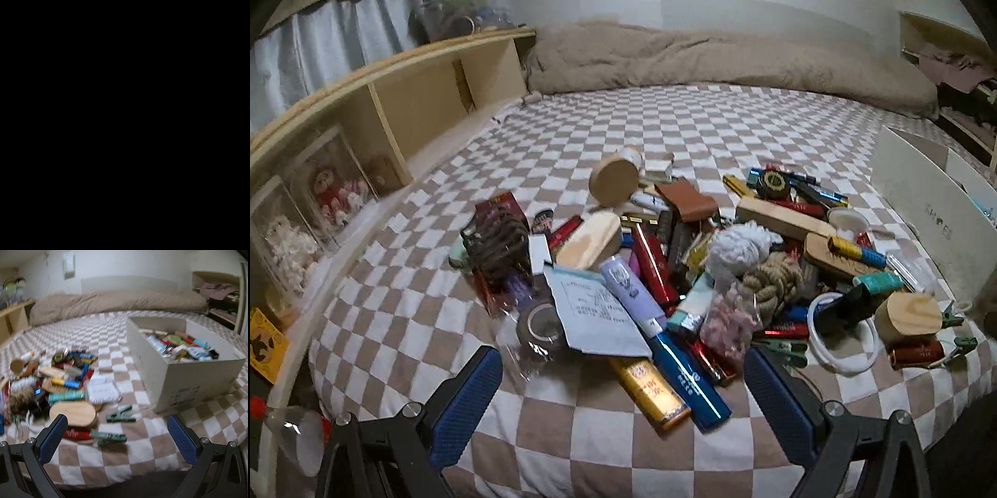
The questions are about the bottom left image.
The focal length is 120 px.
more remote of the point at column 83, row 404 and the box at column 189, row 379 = The point at column 83, row 404.
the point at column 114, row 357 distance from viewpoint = 37.1 cm.
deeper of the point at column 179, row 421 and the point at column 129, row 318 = The point at column 129, row 318.
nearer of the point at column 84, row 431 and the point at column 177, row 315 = The point at column 84, row 431.
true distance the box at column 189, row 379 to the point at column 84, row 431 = 19.4 cm.
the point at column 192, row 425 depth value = 17.5 cm.
